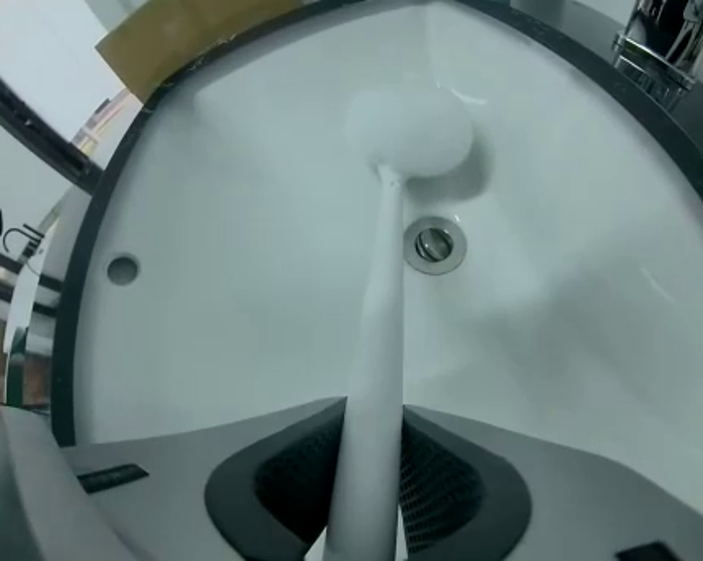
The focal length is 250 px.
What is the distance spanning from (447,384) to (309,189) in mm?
248

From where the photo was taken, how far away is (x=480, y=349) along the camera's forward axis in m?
0.216

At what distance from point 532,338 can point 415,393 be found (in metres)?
0.126

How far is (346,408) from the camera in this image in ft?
0.326

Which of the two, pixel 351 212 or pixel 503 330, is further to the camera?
pixel 351 212

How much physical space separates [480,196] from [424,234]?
0.261ft

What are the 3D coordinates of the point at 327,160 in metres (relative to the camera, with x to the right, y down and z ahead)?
(-0.030, -0.137, 0.265)

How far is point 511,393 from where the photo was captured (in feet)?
0.637

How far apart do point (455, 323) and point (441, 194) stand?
0.148 metres

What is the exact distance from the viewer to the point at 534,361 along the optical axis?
0.629 ft

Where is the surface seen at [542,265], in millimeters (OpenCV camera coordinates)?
(189, -14, 203)

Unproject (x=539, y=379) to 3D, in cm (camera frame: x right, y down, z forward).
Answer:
(17.4, 9.6, 18.6)

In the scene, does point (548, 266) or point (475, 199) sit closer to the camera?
point (548, 266)

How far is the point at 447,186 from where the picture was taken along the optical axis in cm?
26.2

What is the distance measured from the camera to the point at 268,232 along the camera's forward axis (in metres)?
0.256

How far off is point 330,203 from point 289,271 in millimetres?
86

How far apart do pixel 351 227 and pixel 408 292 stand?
92 mm

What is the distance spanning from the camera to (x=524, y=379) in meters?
0.193

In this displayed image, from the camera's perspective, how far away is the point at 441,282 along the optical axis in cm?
25.1

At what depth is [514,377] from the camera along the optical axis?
7.74 inches

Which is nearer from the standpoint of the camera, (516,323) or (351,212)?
(516,323)
